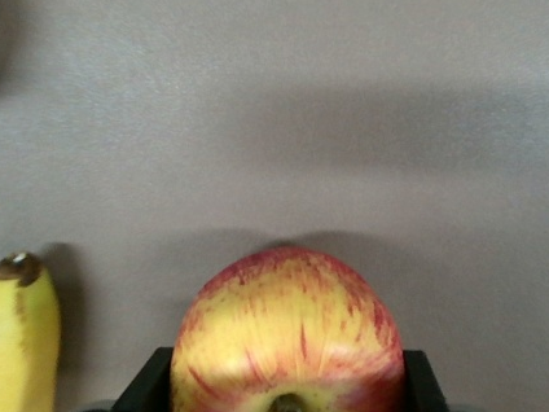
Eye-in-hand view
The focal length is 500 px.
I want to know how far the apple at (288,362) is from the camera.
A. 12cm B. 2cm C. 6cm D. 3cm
A
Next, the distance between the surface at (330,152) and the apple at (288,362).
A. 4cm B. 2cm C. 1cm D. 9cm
D
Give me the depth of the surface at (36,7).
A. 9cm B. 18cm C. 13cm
B
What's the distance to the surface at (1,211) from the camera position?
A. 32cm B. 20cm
B
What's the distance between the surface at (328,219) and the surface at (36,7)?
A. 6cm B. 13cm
B
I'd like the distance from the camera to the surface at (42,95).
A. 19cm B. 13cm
A
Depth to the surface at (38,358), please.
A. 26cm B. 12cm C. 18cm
C
